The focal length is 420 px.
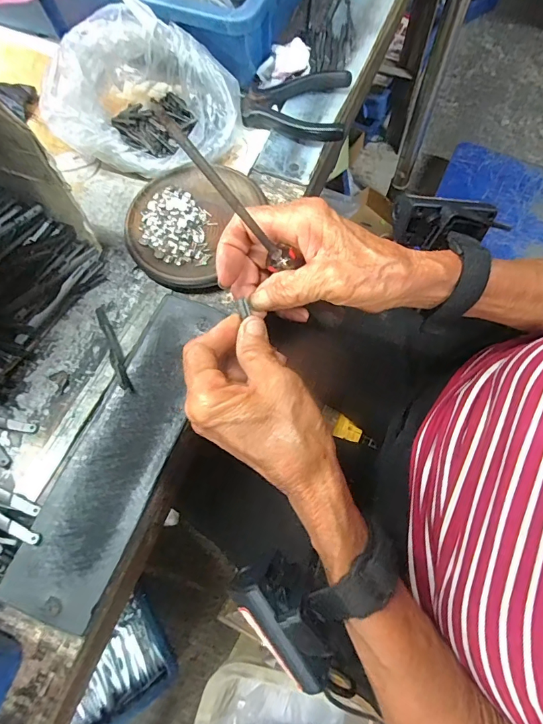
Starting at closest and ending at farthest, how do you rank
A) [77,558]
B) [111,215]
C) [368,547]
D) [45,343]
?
[368,547], [77,558], [45,343], [111,215]

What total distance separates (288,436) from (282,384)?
0.090ft

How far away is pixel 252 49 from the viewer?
1.252ft

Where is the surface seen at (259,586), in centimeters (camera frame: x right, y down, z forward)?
(-0.6, 12.1, 23.1)

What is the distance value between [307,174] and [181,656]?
82.7 centimetres

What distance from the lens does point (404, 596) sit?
9.25 inches

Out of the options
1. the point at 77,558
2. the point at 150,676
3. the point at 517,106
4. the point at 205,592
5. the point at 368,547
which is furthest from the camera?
the point at 517,106

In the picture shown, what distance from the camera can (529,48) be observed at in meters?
1.301

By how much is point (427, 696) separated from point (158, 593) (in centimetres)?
70.4

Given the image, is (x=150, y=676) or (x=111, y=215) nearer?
(x=111, y=215)

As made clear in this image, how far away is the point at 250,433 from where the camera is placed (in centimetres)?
21.6

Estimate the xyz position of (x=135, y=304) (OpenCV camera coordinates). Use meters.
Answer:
(-0.105, -0.045, 0.332)

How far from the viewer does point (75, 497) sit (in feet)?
0.892

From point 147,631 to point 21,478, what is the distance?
60.8 cm

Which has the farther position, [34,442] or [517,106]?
[517,106]

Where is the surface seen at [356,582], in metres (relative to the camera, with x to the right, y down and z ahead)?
(0.044, 0.112, 0.214)

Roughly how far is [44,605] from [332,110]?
43.7cm

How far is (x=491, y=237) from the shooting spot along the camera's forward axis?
92.7cm

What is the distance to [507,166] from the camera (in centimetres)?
100.2

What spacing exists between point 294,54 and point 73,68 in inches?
7.75

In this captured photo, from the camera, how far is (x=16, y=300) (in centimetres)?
31.6

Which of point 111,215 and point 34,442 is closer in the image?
point 34,442

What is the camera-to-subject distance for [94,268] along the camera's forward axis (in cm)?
33.3
